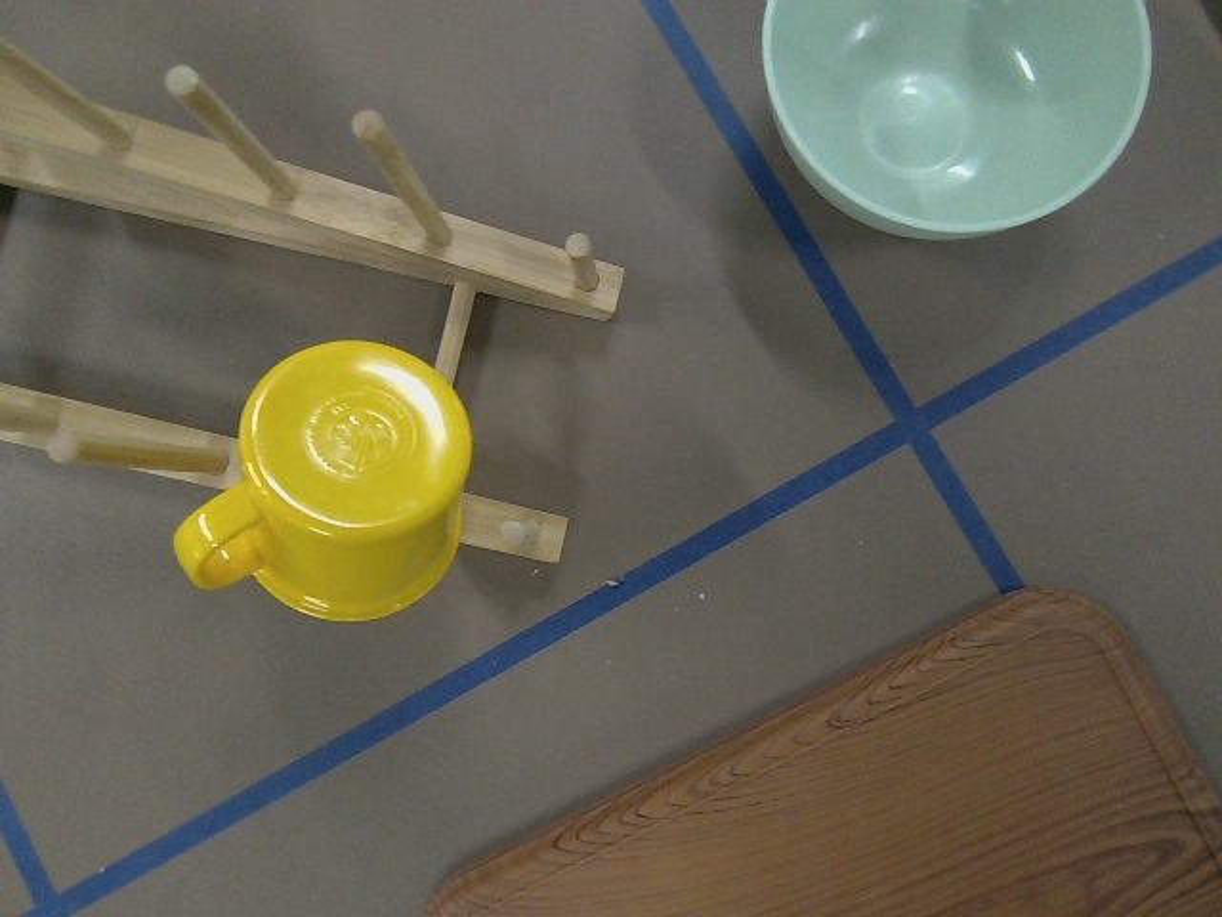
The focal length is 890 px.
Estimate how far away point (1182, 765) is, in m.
0.329
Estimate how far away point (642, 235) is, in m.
0.365
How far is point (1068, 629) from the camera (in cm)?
33.4
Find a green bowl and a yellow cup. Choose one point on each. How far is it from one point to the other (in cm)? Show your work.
Green bowl: pixel (944, 119), depth ≈ 35.7 cm
Yellow cup: pixel (340, 520), depth ≈ 24.7 cm
Difference across the image ≈ 26.0 cm
Depth difference = 35.7 − 24.7 = 11.0 cm
Total distance = √(difference across the image² + depth difference²) = √(26.0² + 11.0²) = 28.2 cm
